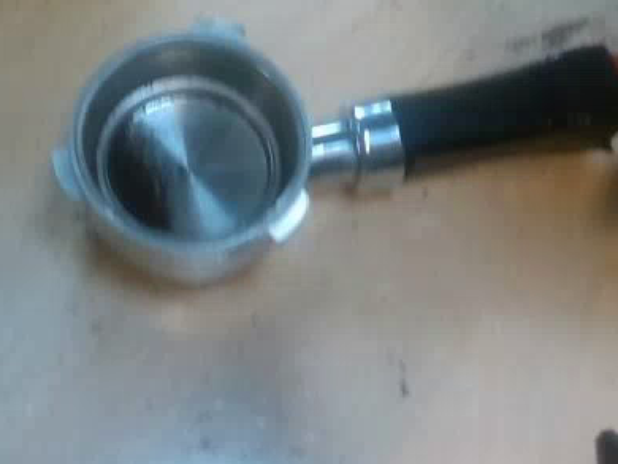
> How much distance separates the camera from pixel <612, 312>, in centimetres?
around 28.7 centimetres
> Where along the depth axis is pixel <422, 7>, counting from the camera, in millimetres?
around 317 millimetres
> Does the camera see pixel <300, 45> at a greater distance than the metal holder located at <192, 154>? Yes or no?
yes
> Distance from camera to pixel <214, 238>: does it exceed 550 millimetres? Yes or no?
no
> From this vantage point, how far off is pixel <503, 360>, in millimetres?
around 273 millimetres
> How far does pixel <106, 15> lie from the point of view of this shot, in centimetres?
around 29.0 centimetres
